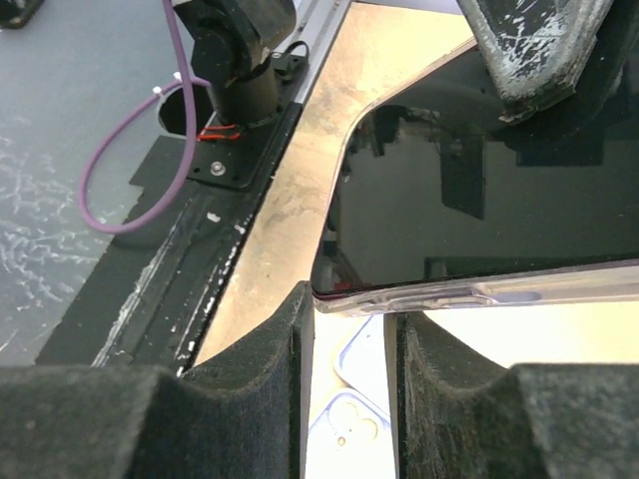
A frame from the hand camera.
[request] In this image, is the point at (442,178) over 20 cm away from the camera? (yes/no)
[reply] No.
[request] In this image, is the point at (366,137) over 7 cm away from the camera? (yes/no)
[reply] Yes.
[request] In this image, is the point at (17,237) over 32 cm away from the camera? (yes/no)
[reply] Yes.
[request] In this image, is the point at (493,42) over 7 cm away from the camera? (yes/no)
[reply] Yes.
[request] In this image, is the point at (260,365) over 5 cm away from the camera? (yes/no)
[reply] Yes.
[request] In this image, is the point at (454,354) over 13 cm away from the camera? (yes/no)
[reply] No.
